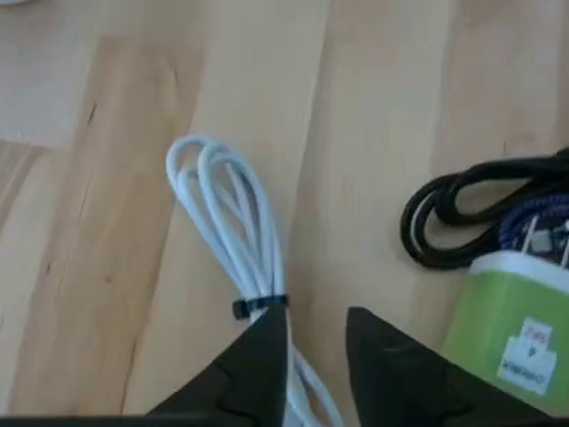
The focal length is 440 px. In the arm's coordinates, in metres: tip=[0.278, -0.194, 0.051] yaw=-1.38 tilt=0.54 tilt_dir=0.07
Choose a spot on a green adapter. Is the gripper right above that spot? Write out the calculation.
Green adapter: at (520, 335)
Where the gripper would land: (298, 328)
Gap right in the picture ~ 0.057 m
Gap up in the picture ~ -0.003 m
Picture right, in the arm's axes = (cos(yaw), sin(yaw)) = (cos(-1.38), sin(-1.38)) = (0.190, -0.982)
Picture up, in the arm's axes = (-sin(yaw), cos(yaw)) = (0.982, 0.190)
Move = gap right * picture right + gap up * picture up = 0.057 * (0.190, -0.982) + (-0.003) * (0.982, 0.190) = (0.008, -0.057) m
Goal = tip + move = (0.278, -0.194) + (0.008, -0.057) = (0.286, -0.251) m
Distance to move = sqrt(0.008**2 + (-0.057)**2) = 0.058 m
Lined up (within 0.02 m)? 0.058 >= 0.02, so no
